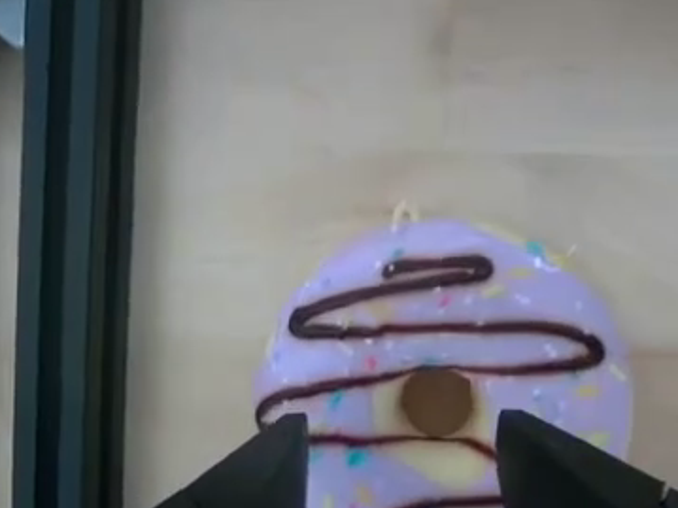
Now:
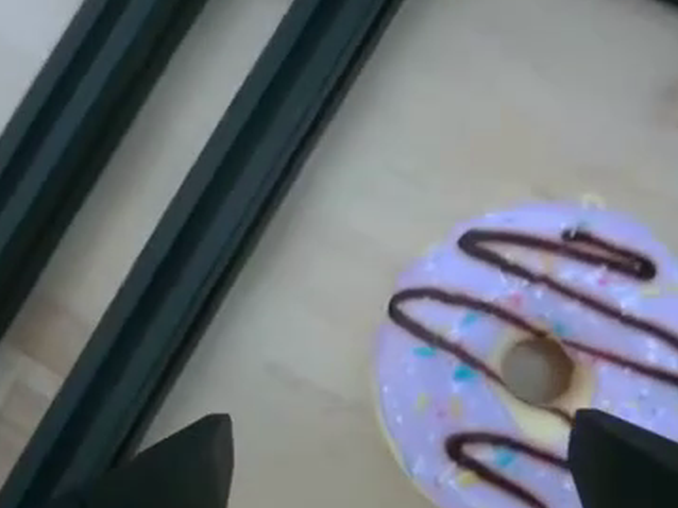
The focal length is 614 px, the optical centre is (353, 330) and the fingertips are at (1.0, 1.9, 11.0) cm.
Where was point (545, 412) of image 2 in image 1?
[456, 448]
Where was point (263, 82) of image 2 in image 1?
[37, 220]
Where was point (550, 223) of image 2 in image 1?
[365, 268]
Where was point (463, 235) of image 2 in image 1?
[290, 318]
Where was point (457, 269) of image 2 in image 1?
[300, 358]
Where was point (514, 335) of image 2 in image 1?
[390, 388]
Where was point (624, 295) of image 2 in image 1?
[470, 306]
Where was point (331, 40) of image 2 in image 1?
[79, 163]
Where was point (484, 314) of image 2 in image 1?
[346, 390]
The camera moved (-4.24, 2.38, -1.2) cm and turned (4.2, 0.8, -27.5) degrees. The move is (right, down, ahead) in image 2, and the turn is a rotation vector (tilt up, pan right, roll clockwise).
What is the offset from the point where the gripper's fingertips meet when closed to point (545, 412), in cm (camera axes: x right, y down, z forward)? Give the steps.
Same point in image 1: (456, 448)
Lens distortion: small
Without the rotation = (456, 448) rotated by (-4.2, -0.8, 27.5) degrees = (371, 527)
Parallax in x = 371 - 545 = -174 px
Pixels from centre = 371 - 353 = 18 px
Depth = (focal length · move right - pixels from centre · move ahead) / parallax = (614 · (-4.24) - 18 · (-1.2)) / (-174) = (-2603.36 - (-21.6)) / (-174) = -2581.76 / (-174) = 14.8 cm
Right of the camera = (x - centre x) · depth / focal length = (545 - 353) · 14.8 / 614 = 4.6 cm
Down from the camera = (y - centre y) · depth / focal length = (412 - 330) · 14.8 / 614 = 2.0 cm
Offset = (right, down, depth) - fingertips = (4.6, 2.0, 14.8) - (1.0, 1.9, 11.0) = (3.6, 0.1, 3.8) cm
Between the fingers? no
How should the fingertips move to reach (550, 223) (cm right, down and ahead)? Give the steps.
Same point in image 1: (365, 268)
Lens distortion: small
Without the rotation = (365, 268) rotated by (-4.2, -0.8, 27.5) degrees = (373, 322)
Parallax in x = 373 - 550 = -177 px
Pixels from centre = 373 - 353 = 20 px
Depth = (focal length · move right - pixels from centre · move ahead) / parallax = (614 · (-4.24) - 20 · (-1.2)) / (-177) = (-2603.36 - (-24)) / (-177) = -2579.36 / (-177) = 14.6 cm
Right of the camera = (x - centre x) · depth / focal length = (550 - 353) · 14.6 / 614 = 4.7 cm
Down from the camera = (y - centre y) · depth / focal length = (223 - 330) · 14.6 / 614 = -2.5 cm
Offset = (right, down, depth) - fingertips = (4.7, -2.5, 14.6) - (1.0, 1.9, 11.0) = (3.7, -4.4, 3.6) cm
Between the fingers? no
